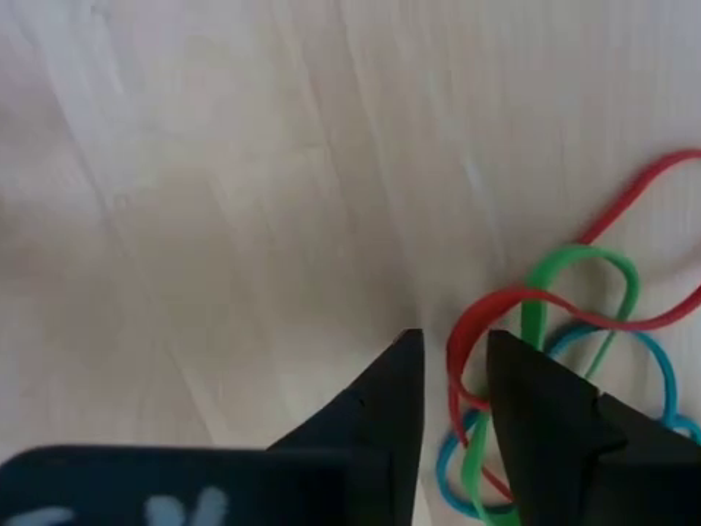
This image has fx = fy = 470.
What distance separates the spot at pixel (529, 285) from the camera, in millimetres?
approximately 109mm
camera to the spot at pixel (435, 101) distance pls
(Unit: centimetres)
approximately 9.7cm
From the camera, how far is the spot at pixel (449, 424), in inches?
approximately 4.8in
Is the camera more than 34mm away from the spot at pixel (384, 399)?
yes
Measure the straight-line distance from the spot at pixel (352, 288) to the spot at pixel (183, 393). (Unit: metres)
approximately 0.049m
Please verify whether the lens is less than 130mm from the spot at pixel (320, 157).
yes
